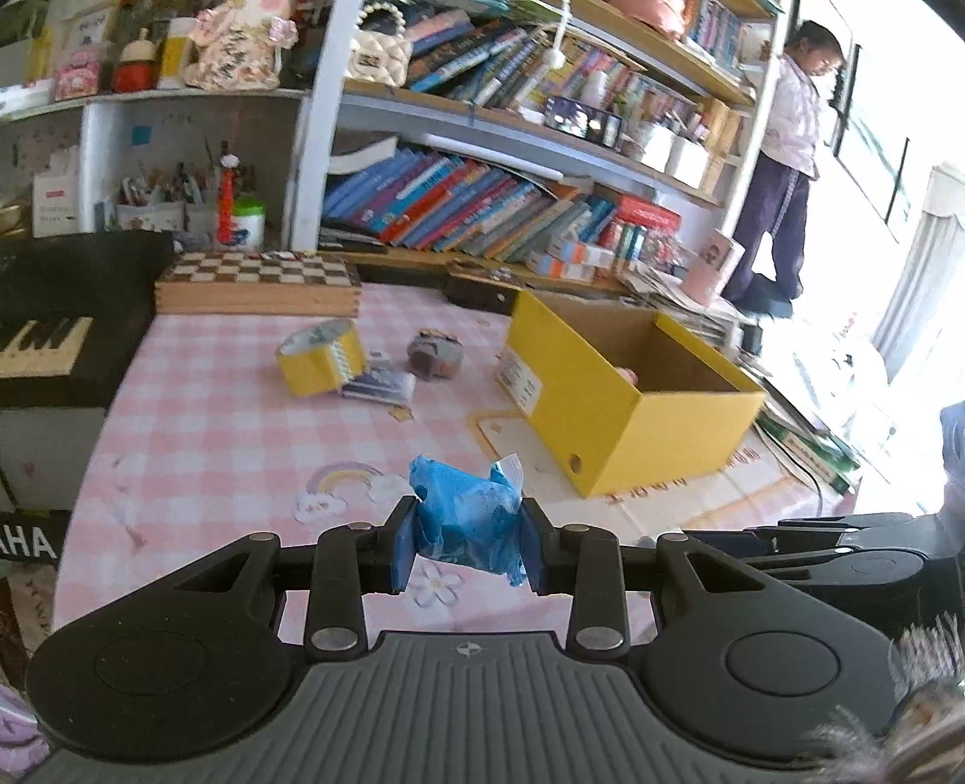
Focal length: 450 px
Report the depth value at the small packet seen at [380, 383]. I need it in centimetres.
43.1 centimetres

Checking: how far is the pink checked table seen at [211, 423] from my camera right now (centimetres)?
36.1 centimetres

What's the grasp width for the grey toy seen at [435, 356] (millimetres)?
63 millimetres

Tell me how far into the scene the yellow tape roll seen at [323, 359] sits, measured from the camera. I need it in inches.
15.5 inches

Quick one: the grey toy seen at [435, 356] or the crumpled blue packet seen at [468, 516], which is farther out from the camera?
The grey toy

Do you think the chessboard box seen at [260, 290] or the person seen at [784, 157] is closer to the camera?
The chessboard box

